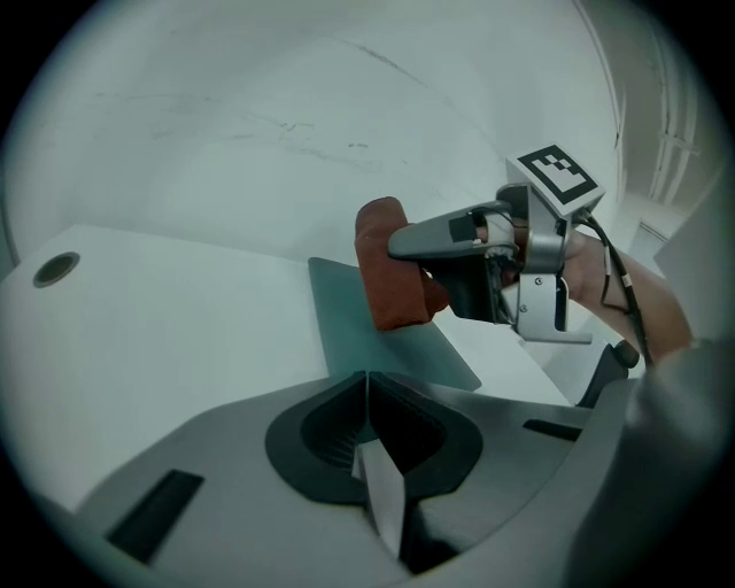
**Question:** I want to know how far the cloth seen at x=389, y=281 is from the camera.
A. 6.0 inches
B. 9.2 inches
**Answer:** A

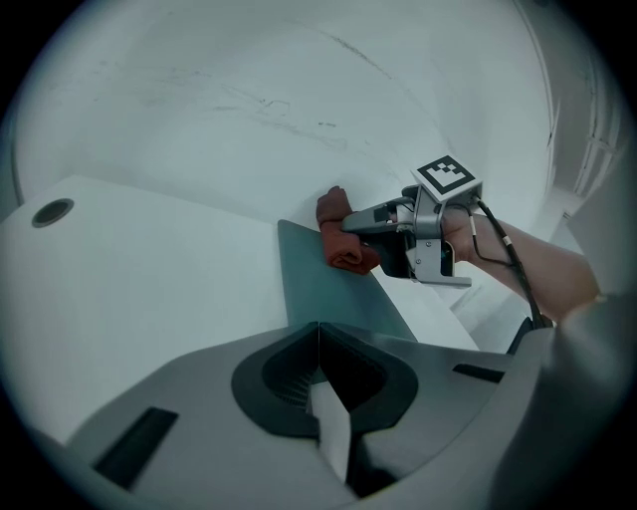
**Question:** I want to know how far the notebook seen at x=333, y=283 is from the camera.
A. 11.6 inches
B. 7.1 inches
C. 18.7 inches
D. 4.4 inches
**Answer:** B

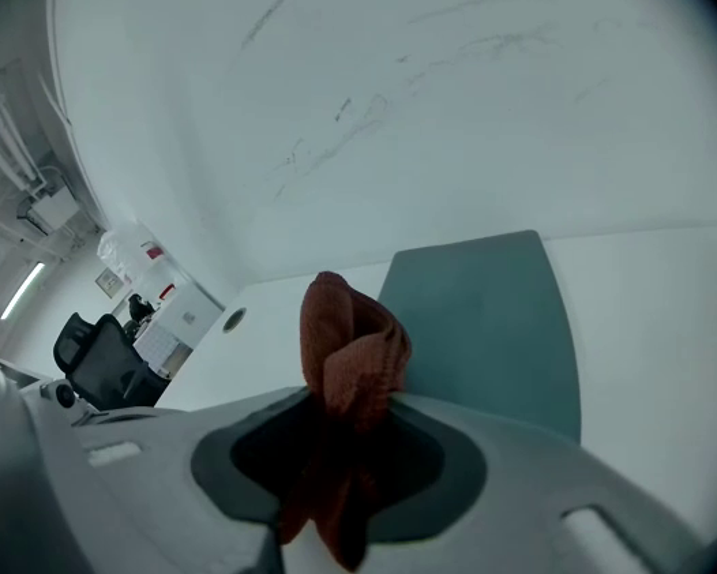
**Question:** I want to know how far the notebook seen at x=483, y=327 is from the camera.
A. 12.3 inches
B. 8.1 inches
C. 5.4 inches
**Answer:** C

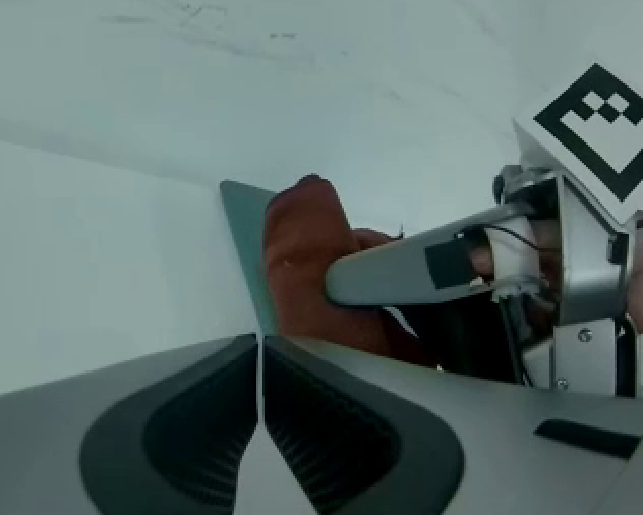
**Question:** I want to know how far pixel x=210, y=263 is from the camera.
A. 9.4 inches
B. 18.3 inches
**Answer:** A

